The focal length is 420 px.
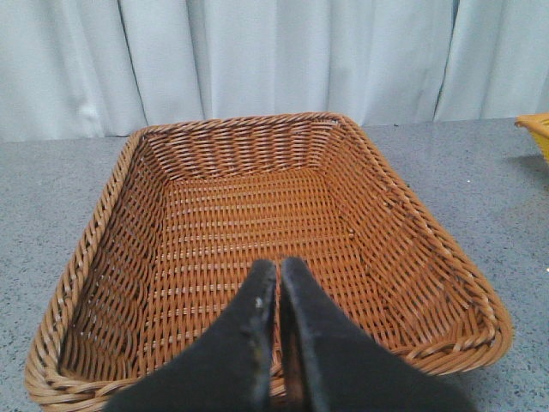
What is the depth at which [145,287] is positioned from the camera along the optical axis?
32.1 cm

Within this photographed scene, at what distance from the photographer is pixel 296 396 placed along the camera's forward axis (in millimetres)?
74

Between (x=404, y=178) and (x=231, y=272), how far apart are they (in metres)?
0.259

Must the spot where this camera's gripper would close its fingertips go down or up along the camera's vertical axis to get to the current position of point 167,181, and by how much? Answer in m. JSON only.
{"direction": "up", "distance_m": 0.041}

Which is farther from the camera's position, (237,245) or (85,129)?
(85,129)

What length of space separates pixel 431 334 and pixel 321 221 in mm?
158

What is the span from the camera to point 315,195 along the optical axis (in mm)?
434

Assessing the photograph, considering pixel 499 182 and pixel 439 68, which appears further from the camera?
pixel 439 68

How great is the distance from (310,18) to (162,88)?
0.223m

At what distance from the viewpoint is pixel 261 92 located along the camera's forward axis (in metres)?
0.608

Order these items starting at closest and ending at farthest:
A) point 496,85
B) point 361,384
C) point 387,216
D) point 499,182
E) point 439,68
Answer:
point 361,384
point 387,216
point 499,182
point 439,68
point 496,85

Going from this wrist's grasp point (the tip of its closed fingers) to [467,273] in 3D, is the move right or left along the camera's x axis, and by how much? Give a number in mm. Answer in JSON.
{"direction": "right", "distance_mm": 111}

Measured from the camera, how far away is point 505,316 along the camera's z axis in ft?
0.724

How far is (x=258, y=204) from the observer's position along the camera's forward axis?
1.381 feet

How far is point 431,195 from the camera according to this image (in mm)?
463

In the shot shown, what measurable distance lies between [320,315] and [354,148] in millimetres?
354

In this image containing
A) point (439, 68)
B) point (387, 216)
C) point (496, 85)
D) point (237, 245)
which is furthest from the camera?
point (496, 85)

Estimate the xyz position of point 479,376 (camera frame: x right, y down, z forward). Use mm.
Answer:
(127, 116, 265)

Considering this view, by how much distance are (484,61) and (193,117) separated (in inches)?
16.72

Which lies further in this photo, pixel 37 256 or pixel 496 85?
pixel 496 85

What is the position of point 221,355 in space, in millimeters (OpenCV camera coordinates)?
(-8, 26, 65)

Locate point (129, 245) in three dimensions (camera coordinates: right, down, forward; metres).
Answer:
(-0.112, 0.044, 0.327)

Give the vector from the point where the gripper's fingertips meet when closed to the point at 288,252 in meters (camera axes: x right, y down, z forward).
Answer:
(0.012, 0.021, 0.239)

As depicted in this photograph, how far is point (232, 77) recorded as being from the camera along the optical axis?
1.944ft

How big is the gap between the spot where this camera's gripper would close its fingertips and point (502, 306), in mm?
165

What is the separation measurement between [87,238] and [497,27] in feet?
1.918

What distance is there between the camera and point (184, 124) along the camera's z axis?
0.472 m
